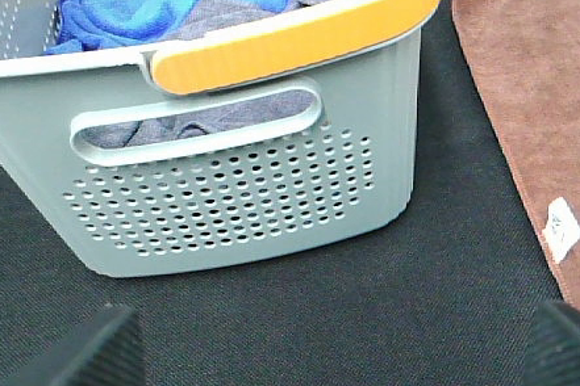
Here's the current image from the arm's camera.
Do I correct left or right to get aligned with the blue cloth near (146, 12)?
I'm going with left.

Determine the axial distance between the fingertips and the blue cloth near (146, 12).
Roughly 399 mm ahead of the tips.

